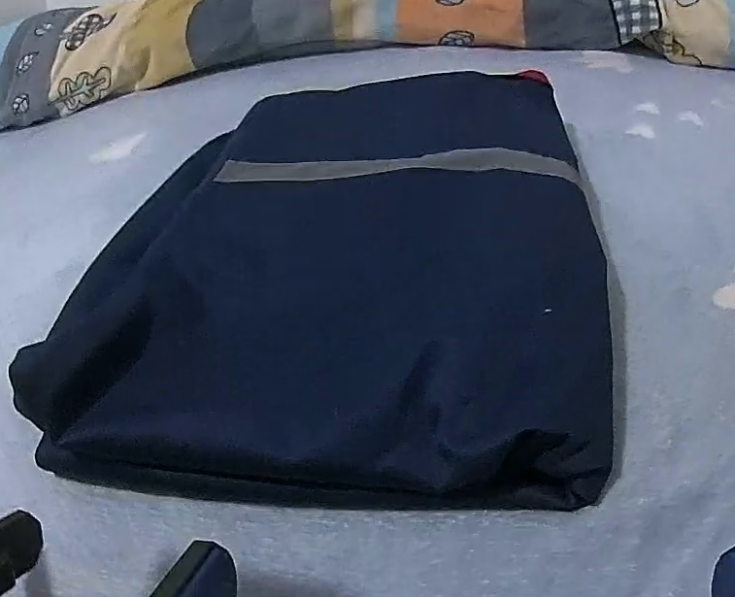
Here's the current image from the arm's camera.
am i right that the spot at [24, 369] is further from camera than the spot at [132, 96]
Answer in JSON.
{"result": false}
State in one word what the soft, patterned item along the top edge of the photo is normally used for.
Cushioning
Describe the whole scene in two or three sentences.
A folded navy garment with a grey stripe across it lies on a pale blue surface with light-coloured heart shapes. Behind it is a soft, padded item in a multicoloured patchwork pattern. Dark parts of what is probably the gripper show along the bottom edge.
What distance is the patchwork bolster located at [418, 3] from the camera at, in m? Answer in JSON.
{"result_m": 0.702}
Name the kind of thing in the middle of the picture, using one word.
Garment
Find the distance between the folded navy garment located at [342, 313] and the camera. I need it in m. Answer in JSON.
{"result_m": 0.252}
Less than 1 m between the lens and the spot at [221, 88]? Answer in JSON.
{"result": true}
